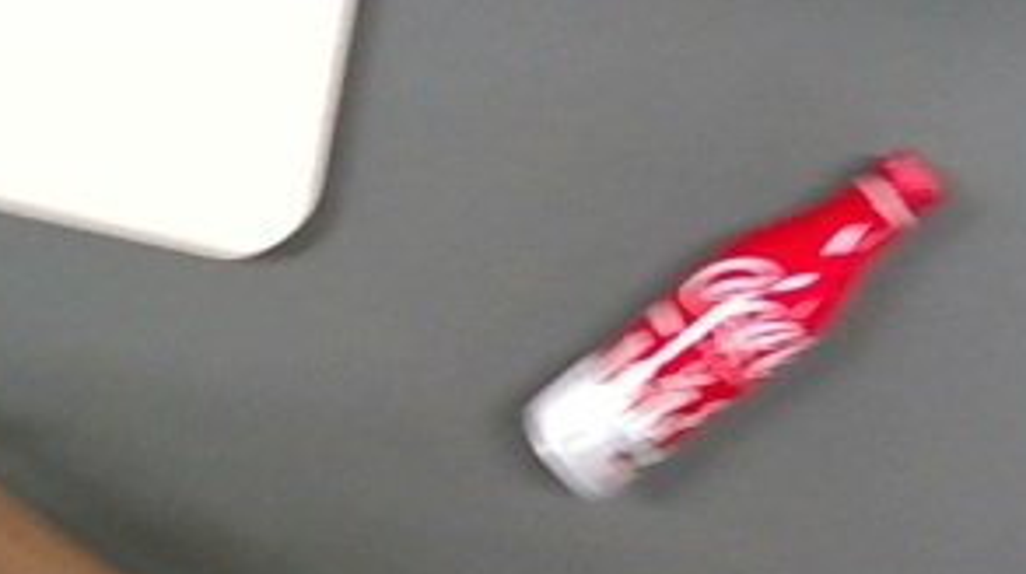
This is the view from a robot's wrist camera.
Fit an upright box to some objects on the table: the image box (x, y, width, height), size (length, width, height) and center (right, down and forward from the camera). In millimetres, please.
1. red coca-cola bottle: [525, 154, 420, 343]; [191, 51, 44]; [91, 10, 546] mm

